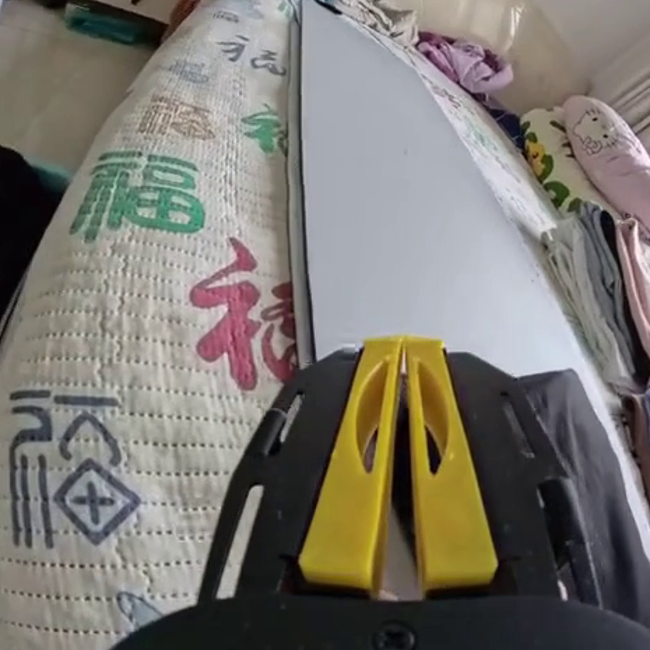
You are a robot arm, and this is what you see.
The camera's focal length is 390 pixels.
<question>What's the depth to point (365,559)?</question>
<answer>6.1 centimeters</answer>
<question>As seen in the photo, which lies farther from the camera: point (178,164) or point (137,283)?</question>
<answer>point (178,164)</answer>
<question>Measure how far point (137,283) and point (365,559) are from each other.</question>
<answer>20.8 centimeters</answer>
